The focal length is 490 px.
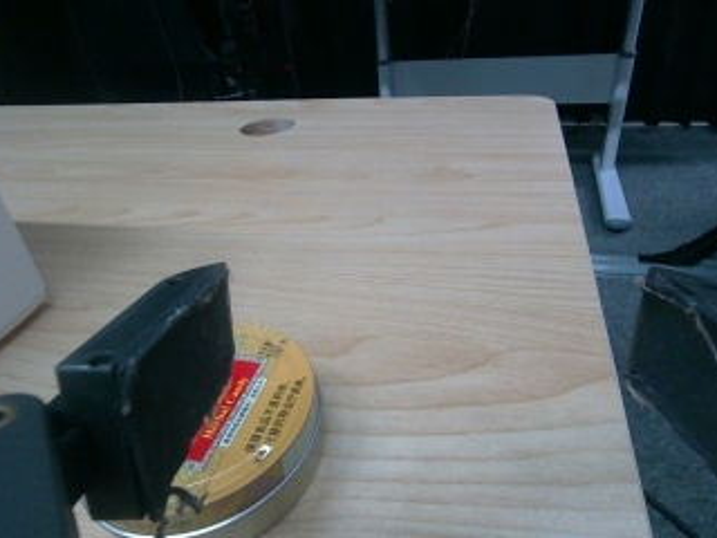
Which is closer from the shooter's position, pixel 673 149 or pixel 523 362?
pixel 523 362

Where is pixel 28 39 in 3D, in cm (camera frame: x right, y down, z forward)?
(-108.0, -75.3, 164.0)

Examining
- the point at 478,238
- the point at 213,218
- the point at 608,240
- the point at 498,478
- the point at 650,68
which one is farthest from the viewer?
the point at 650,68

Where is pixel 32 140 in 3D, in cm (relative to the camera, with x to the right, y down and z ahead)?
(-30.8, -12.2, 47.5)

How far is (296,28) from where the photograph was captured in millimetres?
1879

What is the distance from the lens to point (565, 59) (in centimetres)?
146.4

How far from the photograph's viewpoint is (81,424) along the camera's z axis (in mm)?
64

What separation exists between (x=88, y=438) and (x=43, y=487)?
1.6 cm

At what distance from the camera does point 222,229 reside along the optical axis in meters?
0.287

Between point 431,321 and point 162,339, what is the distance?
0.142m

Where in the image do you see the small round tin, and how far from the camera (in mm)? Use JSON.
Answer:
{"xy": [240, 431], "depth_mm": 134}

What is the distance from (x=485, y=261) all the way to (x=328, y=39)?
188.4cm

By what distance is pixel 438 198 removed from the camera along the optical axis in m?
0.295

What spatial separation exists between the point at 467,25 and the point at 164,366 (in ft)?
6.379

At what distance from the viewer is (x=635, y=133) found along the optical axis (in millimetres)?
2031

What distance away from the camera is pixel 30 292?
22.2 centimetres

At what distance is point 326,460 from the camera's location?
15.2 cm
